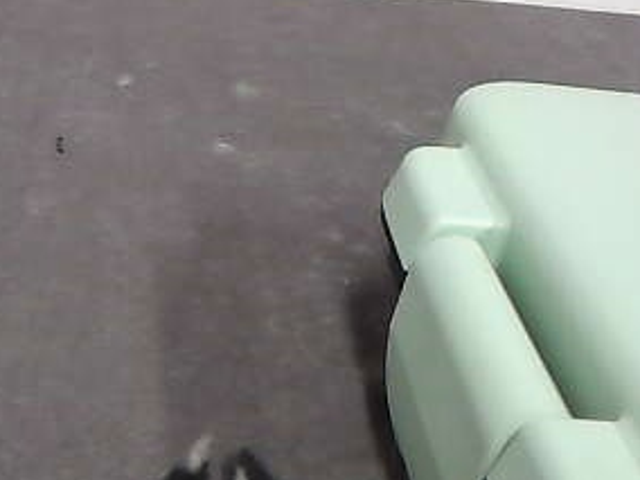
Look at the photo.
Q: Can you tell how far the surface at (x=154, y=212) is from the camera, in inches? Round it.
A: 16in.
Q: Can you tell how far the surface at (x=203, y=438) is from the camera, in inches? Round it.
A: 12in.
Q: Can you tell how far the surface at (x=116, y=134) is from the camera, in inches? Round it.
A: 18in.
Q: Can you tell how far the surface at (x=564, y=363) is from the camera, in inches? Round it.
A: 10in.
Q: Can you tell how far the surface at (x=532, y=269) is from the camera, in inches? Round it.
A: 11in.
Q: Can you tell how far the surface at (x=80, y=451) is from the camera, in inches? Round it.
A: 12in.
